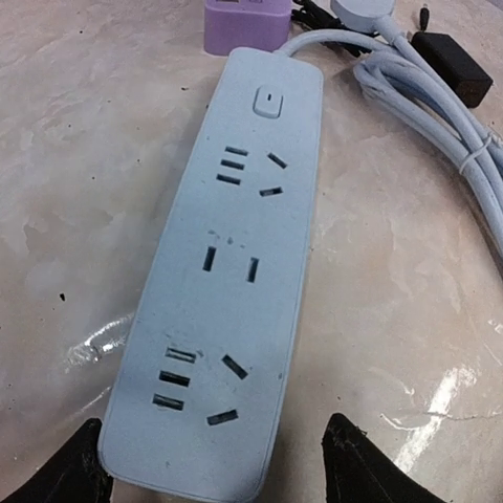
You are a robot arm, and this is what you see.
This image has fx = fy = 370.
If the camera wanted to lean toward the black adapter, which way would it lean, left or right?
right
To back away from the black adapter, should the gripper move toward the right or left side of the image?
left
